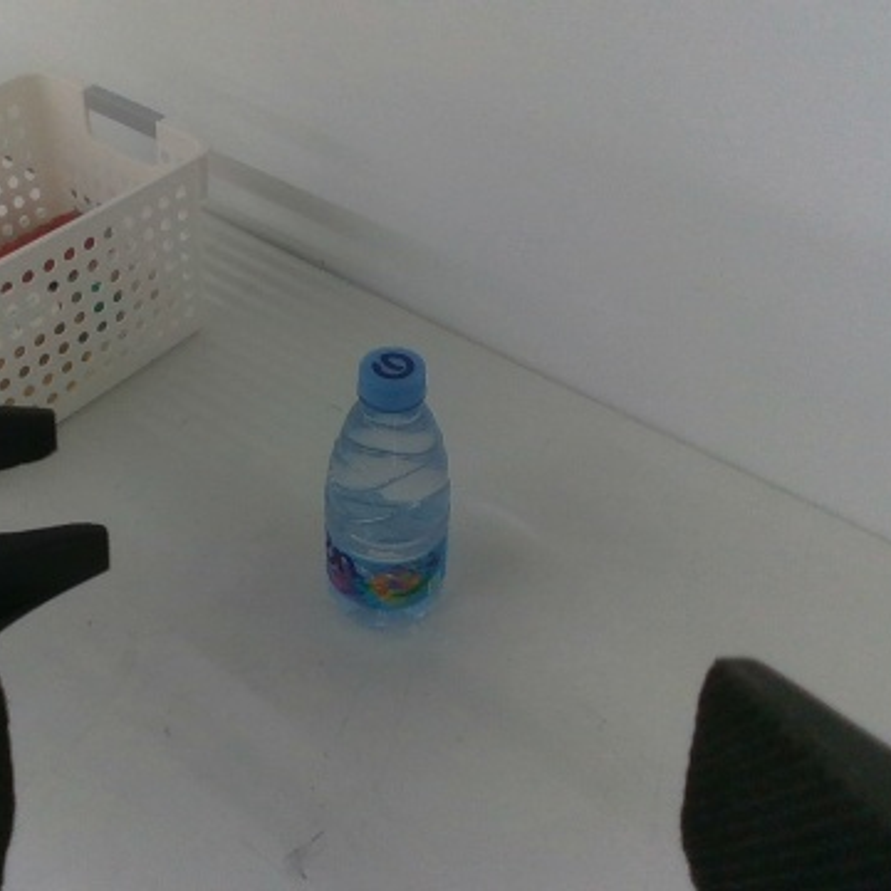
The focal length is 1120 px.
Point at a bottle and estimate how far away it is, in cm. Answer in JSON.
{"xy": [384, 496], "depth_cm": 52.6}
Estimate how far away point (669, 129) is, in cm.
59.2
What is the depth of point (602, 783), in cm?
56.2
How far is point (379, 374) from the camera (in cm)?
50.2
